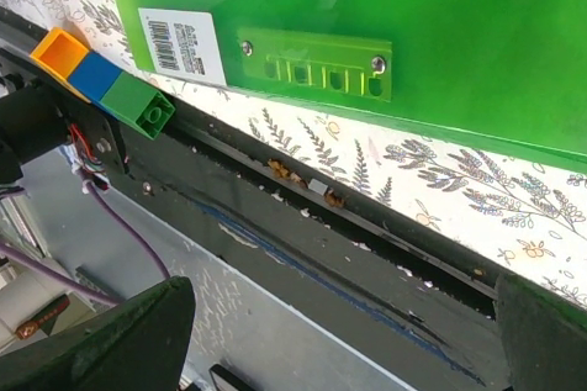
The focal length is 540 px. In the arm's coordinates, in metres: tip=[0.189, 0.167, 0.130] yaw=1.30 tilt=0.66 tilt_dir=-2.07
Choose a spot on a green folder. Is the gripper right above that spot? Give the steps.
Green folder: at (451, 27)
Going straight down, the gripper lands at: (524, 103)
Gap right in the image: about -0.037 m
Gap up in the image: about 0.023 m
Image right, in the arm's axes = (cos(yaw), sin(yaw)) = (cos(1.30), sin(1.30)) = (0.267, 0.964)
Image up, in the arm's axes = (-sin(yaw), cos(yaw)) = (-0.964, 0.267)
Move = gap right * image right + gap up * image up = -0.037 * (0.267, 0.964) + 0.023 * (-0.964, 0.267) = (-0.032, -0.030) m
Target = tip + move = (0.189, 0.167) + (-0.032, -0.030) = (0.157, 0.137) m
Length of the move = sqrt((-0.032)^2 + (-0.030)^2) = 0.044 m
Lined up (within 0.02 m)? 0.044 >= 0.02, so no
